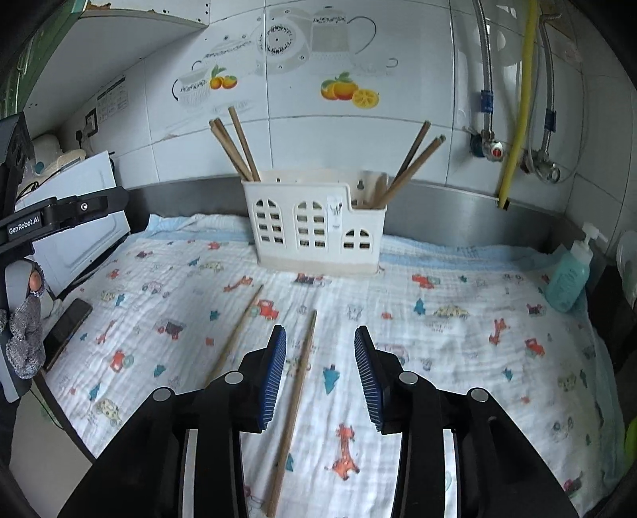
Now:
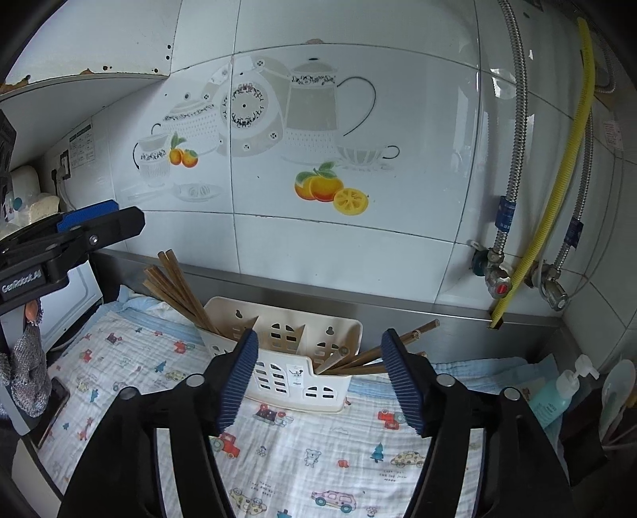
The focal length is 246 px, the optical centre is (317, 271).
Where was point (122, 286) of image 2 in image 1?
[152, 215]
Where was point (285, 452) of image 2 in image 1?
[326, 309]
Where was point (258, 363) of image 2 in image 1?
[300, 204]
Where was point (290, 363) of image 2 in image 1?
[330, 195]
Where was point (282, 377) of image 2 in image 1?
[322, 219]
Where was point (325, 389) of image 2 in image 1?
[362, 232]
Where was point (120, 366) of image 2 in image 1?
[151, 271]
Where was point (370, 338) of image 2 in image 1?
[394, 220]
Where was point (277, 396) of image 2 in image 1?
[315, 256]
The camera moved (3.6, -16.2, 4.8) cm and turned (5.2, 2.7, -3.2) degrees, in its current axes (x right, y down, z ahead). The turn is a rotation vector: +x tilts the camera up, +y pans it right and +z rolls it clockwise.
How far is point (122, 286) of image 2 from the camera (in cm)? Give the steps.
In image 1: (152, 215)
Lens distortion: too large to triangulate
Estimated depth ≈ 47.1 cm
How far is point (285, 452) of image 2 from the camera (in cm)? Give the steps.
In image 1: (326, 309)
Lens distortion: too large to triangulate
Estimated depth ≈ 25.6 cm
